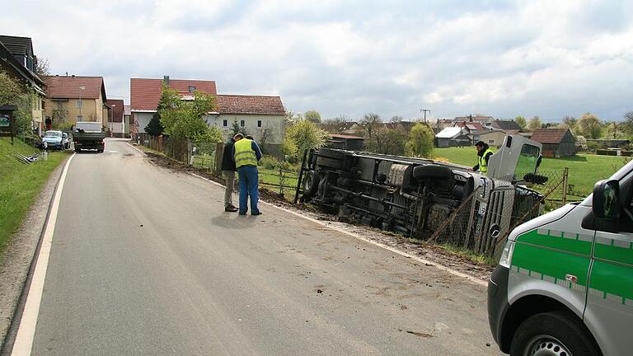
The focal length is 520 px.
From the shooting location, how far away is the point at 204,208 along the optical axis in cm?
1212

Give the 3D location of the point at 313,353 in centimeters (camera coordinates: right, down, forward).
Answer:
(-2, 145, 430)

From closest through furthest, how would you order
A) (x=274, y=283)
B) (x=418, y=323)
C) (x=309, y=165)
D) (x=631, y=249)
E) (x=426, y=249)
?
(x=631, y=249) < (x=418, y=323) < (x=274, y=283) < (x=426, y=249) < (x=309, y=165)

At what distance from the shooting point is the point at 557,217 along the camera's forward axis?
11.4 ft

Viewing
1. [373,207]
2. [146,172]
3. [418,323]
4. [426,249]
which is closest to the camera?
[418,323]

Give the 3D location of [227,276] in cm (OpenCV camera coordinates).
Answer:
(-111, 123, 647)

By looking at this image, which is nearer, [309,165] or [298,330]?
[298,330]

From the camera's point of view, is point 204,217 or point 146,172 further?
point 146,172

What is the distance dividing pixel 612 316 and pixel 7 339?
4.69 m

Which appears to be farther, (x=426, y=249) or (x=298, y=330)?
(x=426, y=249)

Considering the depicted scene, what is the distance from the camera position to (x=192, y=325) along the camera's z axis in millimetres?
4859

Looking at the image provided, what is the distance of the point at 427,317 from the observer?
204 inches

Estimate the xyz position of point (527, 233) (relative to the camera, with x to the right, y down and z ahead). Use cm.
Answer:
(149, 39, 367)

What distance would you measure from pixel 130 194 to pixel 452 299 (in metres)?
10.9

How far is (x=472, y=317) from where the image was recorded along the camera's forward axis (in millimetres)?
5188

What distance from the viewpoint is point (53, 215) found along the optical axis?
10.8 m

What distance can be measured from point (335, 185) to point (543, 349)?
34.0 feet

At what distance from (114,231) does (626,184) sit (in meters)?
8.21

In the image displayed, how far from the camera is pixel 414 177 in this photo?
10.8m

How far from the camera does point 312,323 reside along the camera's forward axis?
16.3 feet

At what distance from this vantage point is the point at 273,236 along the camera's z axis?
9.09 metres

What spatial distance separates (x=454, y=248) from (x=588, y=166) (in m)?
76.5

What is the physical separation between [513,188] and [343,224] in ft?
11.5
